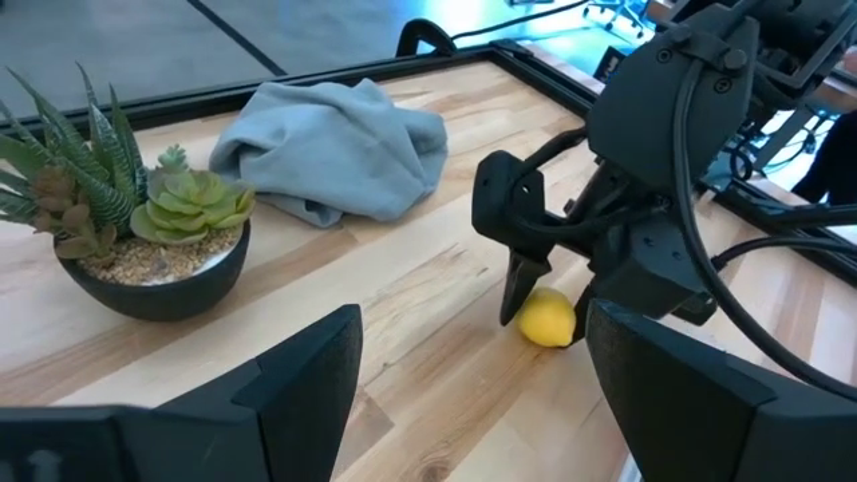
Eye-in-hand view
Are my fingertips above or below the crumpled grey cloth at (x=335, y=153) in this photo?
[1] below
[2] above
1
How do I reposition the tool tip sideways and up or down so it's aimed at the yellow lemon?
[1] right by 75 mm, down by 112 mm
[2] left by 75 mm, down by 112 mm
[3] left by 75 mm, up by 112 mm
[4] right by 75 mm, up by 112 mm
1
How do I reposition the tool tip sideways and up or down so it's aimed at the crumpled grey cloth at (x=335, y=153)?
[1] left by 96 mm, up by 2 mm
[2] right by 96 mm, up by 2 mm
1
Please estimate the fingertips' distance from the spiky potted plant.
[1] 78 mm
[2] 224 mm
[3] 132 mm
2
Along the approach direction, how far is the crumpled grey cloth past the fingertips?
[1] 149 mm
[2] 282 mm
2
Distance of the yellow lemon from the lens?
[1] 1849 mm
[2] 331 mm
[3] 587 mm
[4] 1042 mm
2
